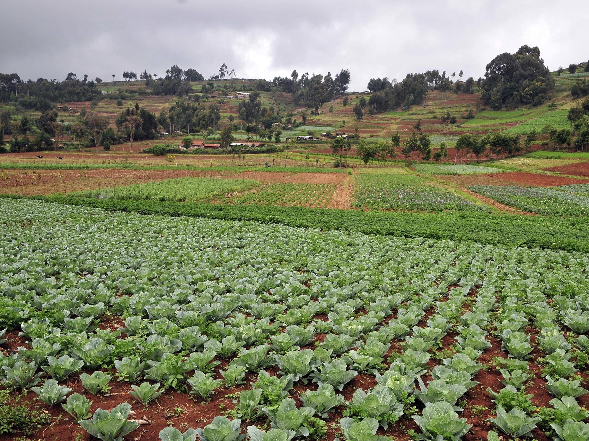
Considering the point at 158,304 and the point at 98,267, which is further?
the point at 98,267

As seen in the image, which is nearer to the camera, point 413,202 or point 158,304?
point 158,304

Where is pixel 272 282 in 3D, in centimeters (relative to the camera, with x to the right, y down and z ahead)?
(-59, 169, 892)

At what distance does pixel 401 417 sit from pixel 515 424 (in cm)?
144

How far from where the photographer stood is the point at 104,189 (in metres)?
32.8

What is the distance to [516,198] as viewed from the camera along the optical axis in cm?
3419

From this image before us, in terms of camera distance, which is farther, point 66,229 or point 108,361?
point 66,229

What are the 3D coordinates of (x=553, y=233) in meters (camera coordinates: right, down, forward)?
(15.57, 0.78, 19.17)

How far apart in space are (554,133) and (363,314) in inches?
3719

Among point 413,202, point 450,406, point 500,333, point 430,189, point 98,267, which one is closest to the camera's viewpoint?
point 450,406

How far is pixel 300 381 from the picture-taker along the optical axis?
5.48 metres

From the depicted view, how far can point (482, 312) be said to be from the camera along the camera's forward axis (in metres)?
7.65

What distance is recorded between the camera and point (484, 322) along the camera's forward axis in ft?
23.7

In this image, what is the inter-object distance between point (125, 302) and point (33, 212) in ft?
56.5

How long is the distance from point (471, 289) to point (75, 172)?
5806 cm

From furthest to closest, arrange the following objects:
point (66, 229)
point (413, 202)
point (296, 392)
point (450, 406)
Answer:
point (413, 202) > point (66, 229) > point (296, 392) > point (450, 406)

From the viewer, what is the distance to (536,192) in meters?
37.7

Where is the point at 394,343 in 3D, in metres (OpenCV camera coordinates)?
(2.10, 2.61, 6.81)

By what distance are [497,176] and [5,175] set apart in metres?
69.4

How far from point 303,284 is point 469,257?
741 centimetres

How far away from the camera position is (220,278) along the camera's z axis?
9.51m

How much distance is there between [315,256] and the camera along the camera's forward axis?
12.3m

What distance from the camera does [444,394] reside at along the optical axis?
15.0ft
